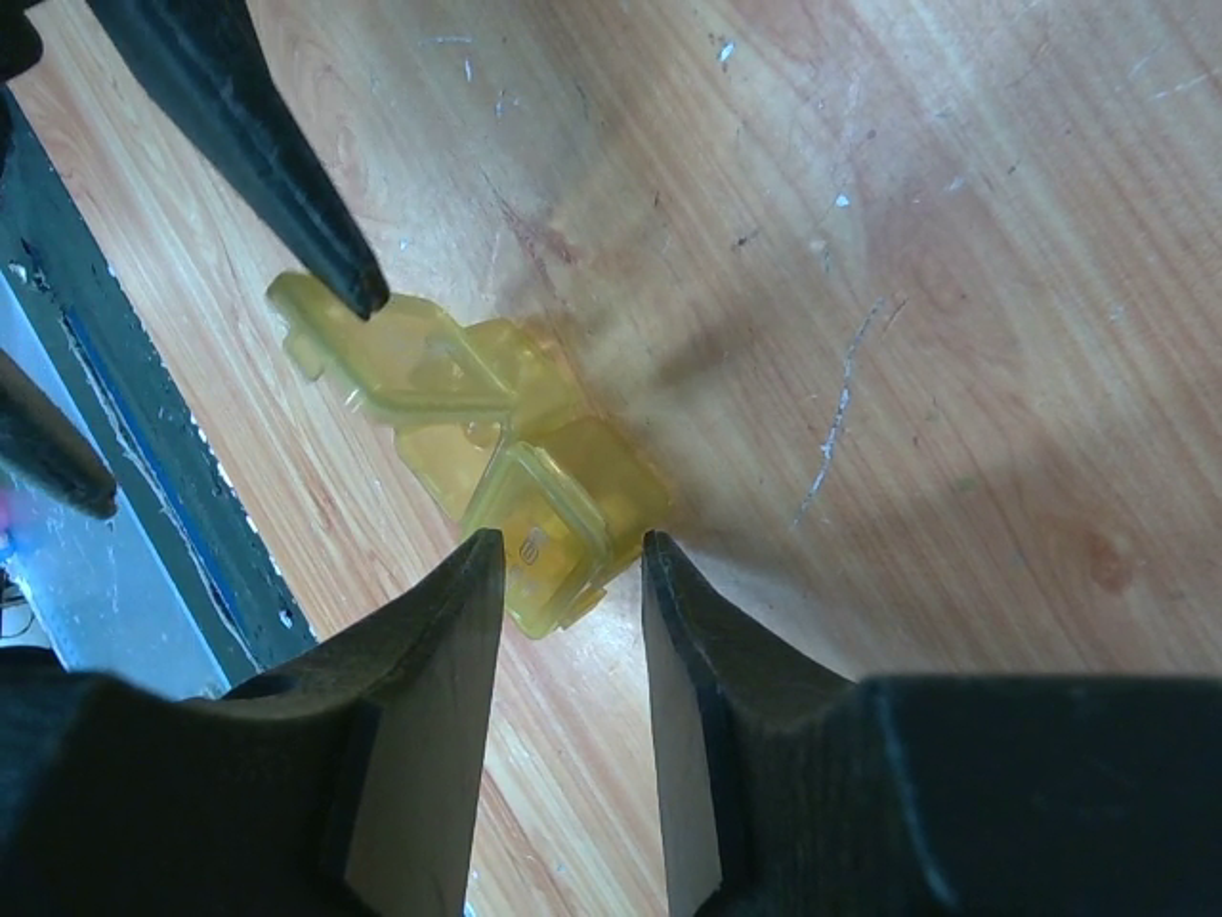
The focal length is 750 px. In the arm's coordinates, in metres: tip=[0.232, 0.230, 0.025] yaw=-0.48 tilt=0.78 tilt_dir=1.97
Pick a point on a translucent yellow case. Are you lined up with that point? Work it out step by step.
Translucent yellow case: at (493, 430)
Where the gripper would land if it went straight down: (573, 551)
Offset right in the image ≈ -0.016 m
Offset up in the image ≈ 0.023 m
Image right, in the arm's axes = (cos(yaw), sin(yaw)) = (cos(-0.48), sin(-0.48)) = (0.887, -0.462)
Image up, in the arm's axes = (-sin(yaw), cos(yaw)) = (0.462, 0.887)
Move = offset right × image right + offset up × image up = -0.016 × (0.887, -0.462) + 0.023 × (0.462, 0.887) = (-0.004, 0.028) m
Target = tip + move = (0.232, 0.230) + (-0.004, 0.028) = (0.228, 0.258) m
Distance to move = √((-0.004)² + 0.028²) = 0.028 m
Lined up (within 0.02 m)? 0.028 ≥ 0.02, so no
